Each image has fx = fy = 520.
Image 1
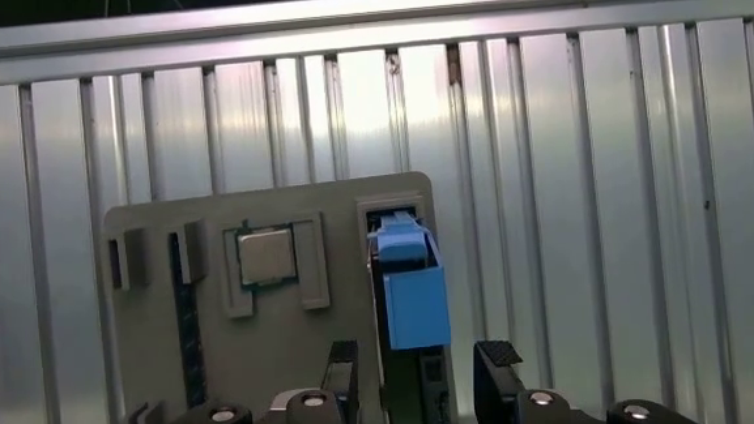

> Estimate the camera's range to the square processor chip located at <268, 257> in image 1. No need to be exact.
315 mm
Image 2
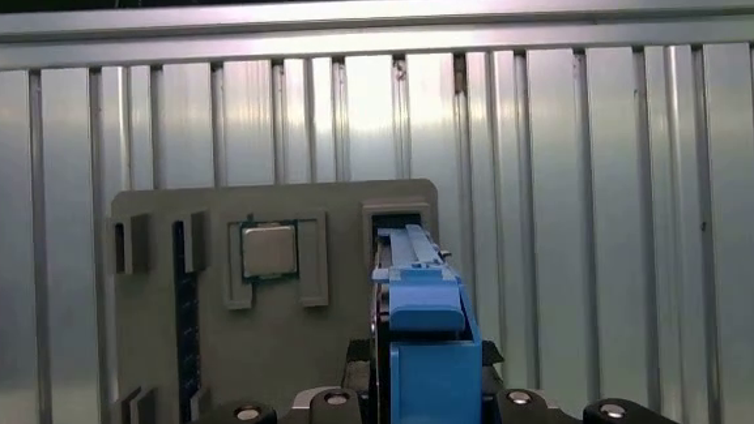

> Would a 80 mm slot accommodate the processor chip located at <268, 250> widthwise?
yes
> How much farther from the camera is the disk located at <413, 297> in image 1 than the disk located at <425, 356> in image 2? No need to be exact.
58 mm
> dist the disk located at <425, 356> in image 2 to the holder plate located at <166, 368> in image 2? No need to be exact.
268 mm
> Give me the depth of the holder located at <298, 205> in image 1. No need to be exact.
326 mm
